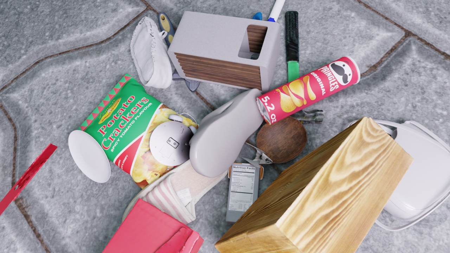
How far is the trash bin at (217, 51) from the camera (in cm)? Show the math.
Opposite edges: (171, 43), (278, 58)
Physical size parallel to the image plane ≈ 25.3 cm
Size in the image = √((278 − 171)² + (58 − 43)²) = 108 px
Focal length ≈ 320 px
Distance = focal length × physical size / size in the image = 320 × 25.3 / 108 = 75.0 cm
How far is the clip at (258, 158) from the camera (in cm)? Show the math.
Opposite edges: (245, 143), (271, 159)
Physical size parallel to the image plane ≈ 6.6 cm
Size in the image = √((271 − 245)² + (159 − 143)²) = 31 px
Distance = focal length × physical size / size in the image = 320 × 6.6 / 31 = 68.1 cm
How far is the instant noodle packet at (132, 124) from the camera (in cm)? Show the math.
Opposite edges: (165, 105), (94, 181)
Physical size parallel to the image plane ≈ 24.0 cm
Size in the image = √((165 − 94)² + (181 − 105)²) = 104 px
Distance = focal length × physical size / size in the image = 320 × 24.0 / 104 = 73.8 cm
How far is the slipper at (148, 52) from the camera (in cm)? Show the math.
Opposite edges: (146, 16), (155, 88)
Physical size parallel to the image plane ≈ 18.6 cm
Size in the image = √((155 − 146)² + (88 − 16)²) = 73 px
Distance = focal length × physical size / size in the image = 320 × 18.6 / 73 = 81.5 cm
